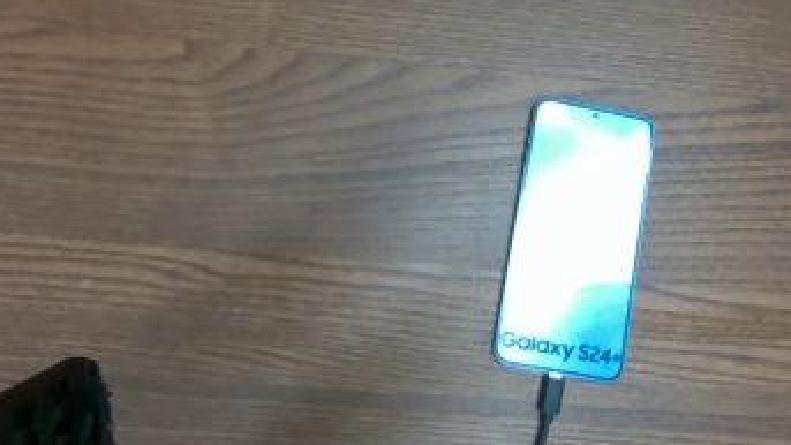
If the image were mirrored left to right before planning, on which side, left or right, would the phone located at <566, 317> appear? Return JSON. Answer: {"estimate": "left"}
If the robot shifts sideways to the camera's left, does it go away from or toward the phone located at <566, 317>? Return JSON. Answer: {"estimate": "away from"}
